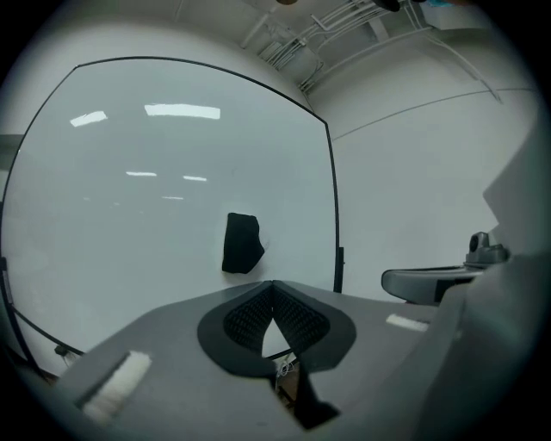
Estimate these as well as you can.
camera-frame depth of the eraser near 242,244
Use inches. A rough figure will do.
About 9 in.
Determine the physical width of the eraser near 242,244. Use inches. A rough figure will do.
Around 3 in, I'd say.
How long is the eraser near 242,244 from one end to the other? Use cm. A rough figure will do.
11 cm, roughly.
